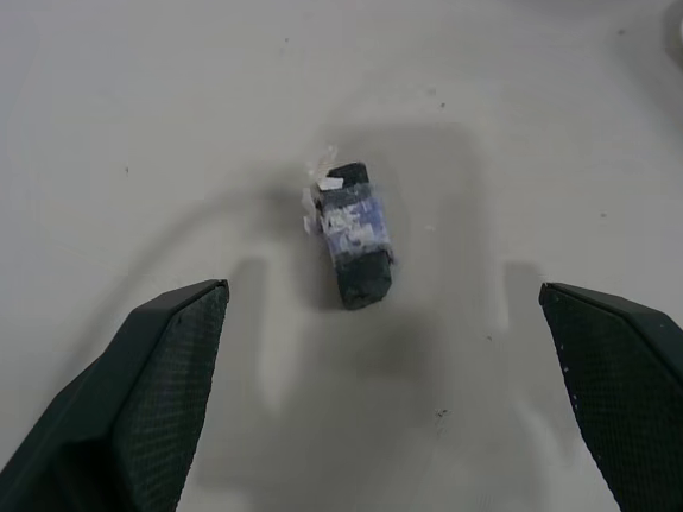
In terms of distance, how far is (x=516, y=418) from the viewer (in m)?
0.112

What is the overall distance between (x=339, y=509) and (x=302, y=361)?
36 mm

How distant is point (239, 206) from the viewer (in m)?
0.140

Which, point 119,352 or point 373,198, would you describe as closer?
point 119,352

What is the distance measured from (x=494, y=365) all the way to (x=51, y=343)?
11.8 cm

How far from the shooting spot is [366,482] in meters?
0.110

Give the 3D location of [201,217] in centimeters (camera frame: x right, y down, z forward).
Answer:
(-4.1, -1.1, 14.0)

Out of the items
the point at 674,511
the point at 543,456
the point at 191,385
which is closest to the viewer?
the point at 674,511

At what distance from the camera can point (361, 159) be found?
0.144 meters

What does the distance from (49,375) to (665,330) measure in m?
0.139

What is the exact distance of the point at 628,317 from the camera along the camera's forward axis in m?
0.073

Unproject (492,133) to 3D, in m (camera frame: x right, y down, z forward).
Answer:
(0.047, -0.038, 0.145)

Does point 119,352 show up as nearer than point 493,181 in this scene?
Yes

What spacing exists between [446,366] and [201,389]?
62 mm

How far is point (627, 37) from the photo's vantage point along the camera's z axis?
155mm

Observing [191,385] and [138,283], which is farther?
[138,283]

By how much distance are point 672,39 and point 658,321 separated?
132mm

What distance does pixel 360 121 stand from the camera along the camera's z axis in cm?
14.9

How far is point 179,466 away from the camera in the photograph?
76mm

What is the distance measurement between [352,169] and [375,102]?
4.0 centimetres

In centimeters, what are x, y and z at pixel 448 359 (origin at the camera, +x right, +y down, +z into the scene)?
(2.8, 2.7, 12.0)

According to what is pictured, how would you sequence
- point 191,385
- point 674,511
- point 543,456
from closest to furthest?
point 674,511
point 191,385
point 543,456

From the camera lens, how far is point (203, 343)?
8.8 cm
